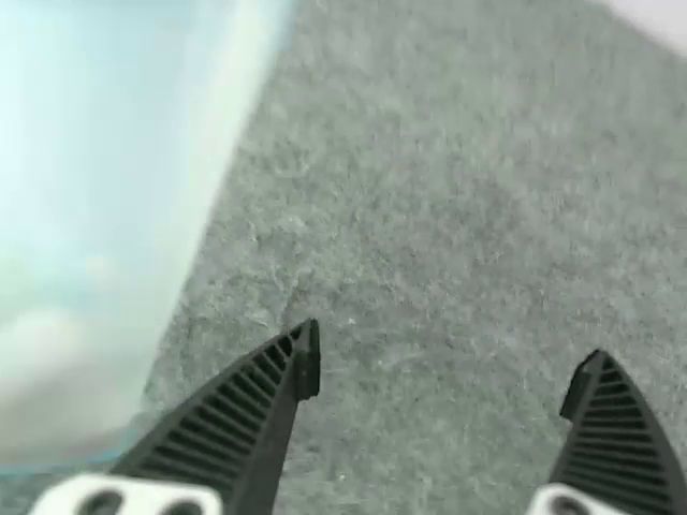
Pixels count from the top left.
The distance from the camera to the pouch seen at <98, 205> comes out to 26.2 centimeters.
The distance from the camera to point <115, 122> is 27.7 centimeters.
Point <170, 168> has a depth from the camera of 27.3 centimeters.
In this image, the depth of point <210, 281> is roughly 25.6 centimeters.
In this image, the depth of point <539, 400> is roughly 25.8 centimeters.
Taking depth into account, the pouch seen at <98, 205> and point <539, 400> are 25.8 centimeters apart.
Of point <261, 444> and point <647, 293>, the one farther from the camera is point <647, 293>.
